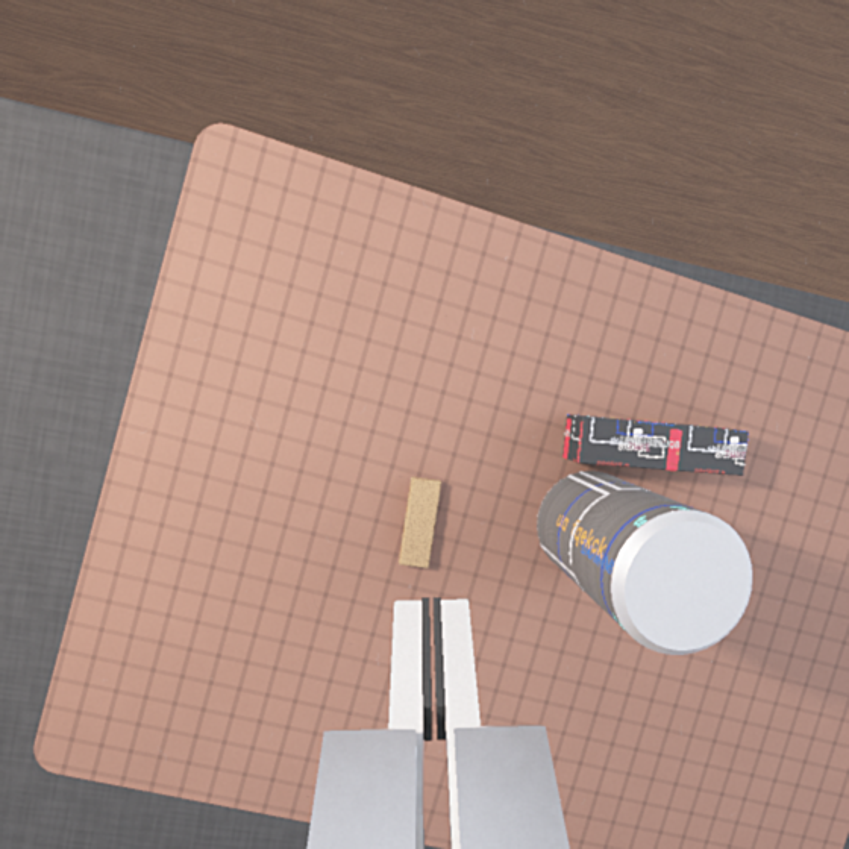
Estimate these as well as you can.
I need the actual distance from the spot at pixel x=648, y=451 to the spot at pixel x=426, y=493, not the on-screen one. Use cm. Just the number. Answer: 13
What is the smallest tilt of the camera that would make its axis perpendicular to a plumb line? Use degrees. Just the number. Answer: 82
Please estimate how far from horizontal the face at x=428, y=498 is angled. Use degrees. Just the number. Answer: 0
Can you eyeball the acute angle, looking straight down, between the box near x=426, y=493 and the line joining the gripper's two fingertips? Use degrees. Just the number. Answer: 80
